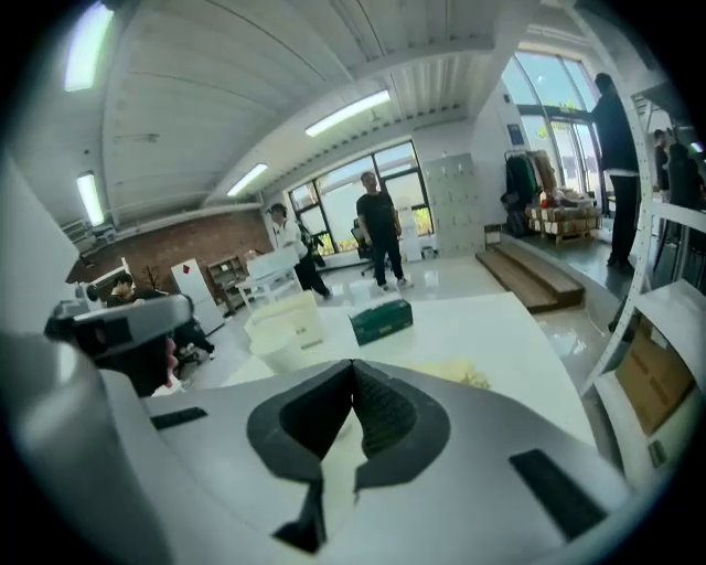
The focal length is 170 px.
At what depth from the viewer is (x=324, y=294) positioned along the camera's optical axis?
2663 millimetres

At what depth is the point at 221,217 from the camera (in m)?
3.502

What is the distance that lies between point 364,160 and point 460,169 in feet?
6.944

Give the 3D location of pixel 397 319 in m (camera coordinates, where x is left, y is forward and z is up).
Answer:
(-0.114, 0.414, -0.102)

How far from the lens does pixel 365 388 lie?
0.262 ft

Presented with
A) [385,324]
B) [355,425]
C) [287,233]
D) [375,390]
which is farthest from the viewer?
[287,233]

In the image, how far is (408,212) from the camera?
2.892 meters

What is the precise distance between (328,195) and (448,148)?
297.0cm

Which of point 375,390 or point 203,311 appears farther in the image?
point 203,311

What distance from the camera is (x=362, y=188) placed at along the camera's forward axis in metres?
3.638

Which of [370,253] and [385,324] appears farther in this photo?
[370,253]

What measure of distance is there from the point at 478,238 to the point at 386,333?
10.243ft

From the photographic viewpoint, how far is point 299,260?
7.454 ft

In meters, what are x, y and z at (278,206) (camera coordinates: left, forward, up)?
(1.011, 2.043, 0.992)

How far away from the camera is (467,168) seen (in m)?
2.159

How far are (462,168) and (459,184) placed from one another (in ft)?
0.973

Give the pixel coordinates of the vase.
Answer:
(275, 350)

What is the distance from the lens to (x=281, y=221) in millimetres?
2097

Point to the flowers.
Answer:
(450, 374)
